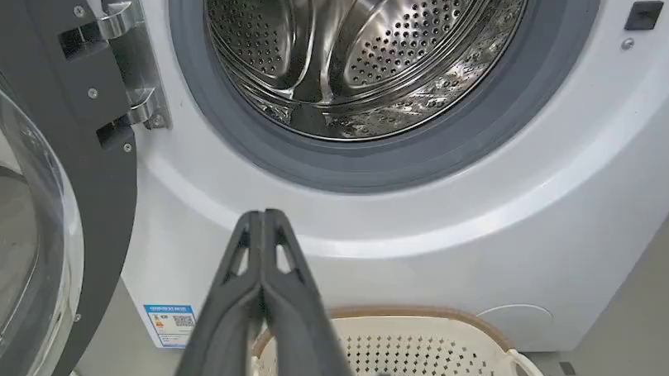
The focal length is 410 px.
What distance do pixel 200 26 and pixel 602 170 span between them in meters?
0.39

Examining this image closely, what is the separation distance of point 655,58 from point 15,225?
0.52 metres

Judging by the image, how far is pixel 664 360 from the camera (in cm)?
64.2

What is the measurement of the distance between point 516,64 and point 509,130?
61mm

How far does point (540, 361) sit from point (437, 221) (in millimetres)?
331

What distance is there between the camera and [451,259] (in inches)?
18.86

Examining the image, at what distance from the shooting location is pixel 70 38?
0.26 meters

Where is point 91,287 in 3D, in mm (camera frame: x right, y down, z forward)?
(-208, 86, 315)

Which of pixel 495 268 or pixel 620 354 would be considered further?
pixel 620 354

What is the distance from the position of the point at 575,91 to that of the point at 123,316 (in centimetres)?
70.7

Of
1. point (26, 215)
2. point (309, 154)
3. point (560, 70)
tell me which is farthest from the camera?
point (309, 154)

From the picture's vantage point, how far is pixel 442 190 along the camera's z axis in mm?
443

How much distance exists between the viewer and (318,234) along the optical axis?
0.47m

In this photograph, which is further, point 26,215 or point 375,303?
point 375,303

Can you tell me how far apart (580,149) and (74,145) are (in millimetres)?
444

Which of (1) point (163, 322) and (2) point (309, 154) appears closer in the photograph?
(2) point (309, 154)

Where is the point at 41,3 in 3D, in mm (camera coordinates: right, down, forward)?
(-185, -119, 227)

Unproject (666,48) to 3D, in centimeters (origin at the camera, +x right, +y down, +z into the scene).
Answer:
(26.4, -11.2, 36.3)

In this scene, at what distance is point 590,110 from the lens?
0.40 m

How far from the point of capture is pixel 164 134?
382mm

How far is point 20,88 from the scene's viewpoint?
226mm

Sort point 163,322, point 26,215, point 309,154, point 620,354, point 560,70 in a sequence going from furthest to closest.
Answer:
point 620,354
point 163,322
point 309,154
point 560,70
point 26,215

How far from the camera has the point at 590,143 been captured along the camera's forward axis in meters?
0.41
